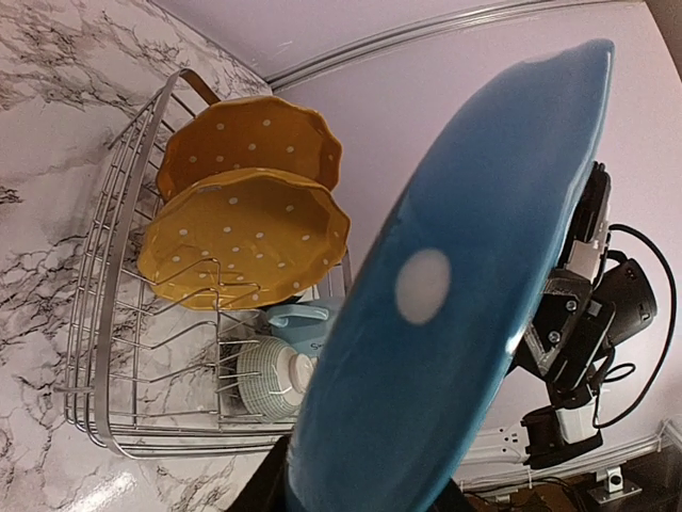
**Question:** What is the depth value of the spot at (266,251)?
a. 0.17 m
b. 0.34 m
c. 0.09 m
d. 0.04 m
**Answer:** b. 0.34 m

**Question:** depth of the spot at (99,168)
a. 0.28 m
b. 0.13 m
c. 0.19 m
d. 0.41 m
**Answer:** a. 0.28 m

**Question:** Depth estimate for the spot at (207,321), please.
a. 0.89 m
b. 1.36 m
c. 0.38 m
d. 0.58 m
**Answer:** c. 0.38 m

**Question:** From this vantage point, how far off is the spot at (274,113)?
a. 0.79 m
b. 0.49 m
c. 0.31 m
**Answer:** c. 0.31 m

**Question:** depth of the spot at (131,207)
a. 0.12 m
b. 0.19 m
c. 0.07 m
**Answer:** b. 0.19 m

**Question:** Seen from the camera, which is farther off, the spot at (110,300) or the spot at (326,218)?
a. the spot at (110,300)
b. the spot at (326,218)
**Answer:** b. the spot at (326,218)

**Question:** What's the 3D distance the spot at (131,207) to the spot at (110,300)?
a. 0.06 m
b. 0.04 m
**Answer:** a. 0.06 m

